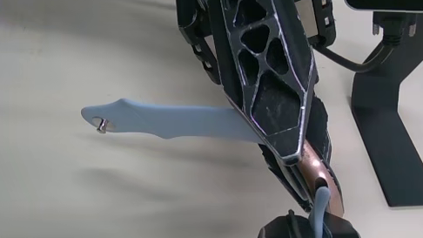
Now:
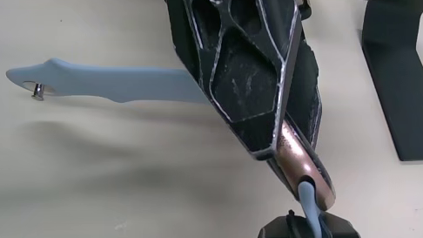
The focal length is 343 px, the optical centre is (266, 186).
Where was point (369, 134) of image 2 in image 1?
[361, 183]
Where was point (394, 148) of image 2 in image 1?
[383, 196]
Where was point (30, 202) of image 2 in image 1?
[85, 234]
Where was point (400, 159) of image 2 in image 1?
[389, 205]
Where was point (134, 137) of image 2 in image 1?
[168, 182]
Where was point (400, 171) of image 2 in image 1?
[389, 215]
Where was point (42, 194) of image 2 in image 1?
[95, 228]
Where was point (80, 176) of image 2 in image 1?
[125, 214]
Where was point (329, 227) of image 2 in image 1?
on the gripper
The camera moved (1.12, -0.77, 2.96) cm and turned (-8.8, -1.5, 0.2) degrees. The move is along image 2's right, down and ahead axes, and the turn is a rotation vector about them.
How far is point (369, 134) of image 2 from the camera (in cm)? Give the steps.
In image 1: (361, 183)
Lens distortion: small
With the camera's turn undone = (361, 183) rotated by (8.8, 1.5, -0.2) degrees = (372, 129)
Disparity in y = 129 − 134 = -5 px, too small to triangulate
Estimated depth ≈ 21.0 cm
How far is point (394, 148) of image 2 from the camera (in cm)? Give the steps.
In image 1: (383, 196)
Lens distortion: small
With the camera's turn undone = (383, 196) rotated by (8.8, 1.5, -0.2) degrees = (394, 143)
Disparity in y = 143 − 148 = -5 px, too small to triangulate
Estimated depth ≈ 21.4 cm
